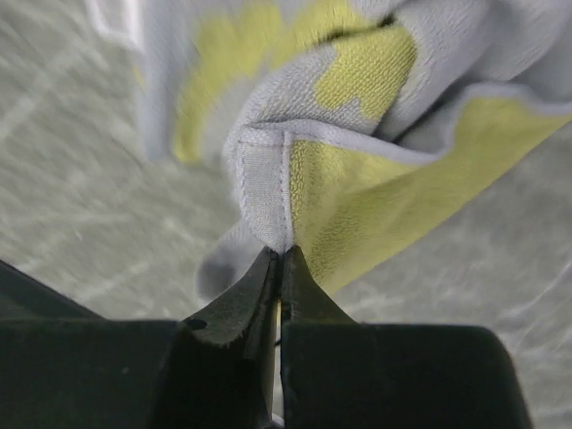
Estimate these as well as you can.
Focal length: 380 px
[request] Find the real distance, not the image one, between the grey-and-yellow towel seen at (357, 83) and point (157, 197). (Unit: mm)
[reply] 165 millimetres.
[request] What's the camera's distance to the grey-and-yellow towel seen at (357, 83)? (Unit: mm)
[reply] 129 millimetres.
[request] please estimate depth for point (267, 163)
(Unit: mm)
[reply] 130 millimetres.
